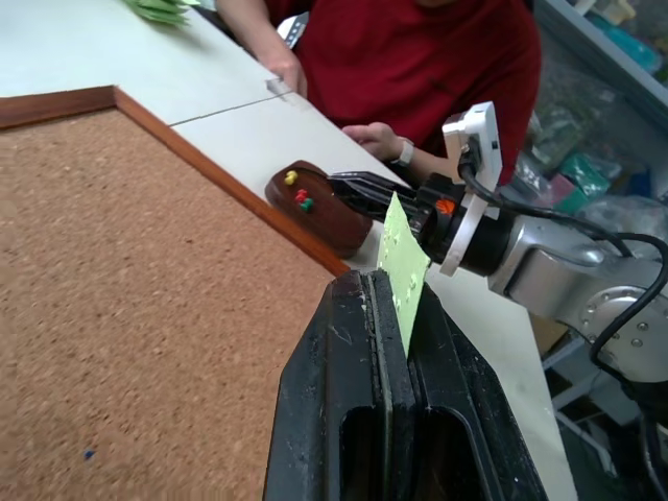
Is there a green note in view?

yes

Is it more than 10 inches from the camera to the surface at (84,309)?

no

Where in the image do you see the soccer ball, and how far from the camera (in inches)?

can't see any soccer ball

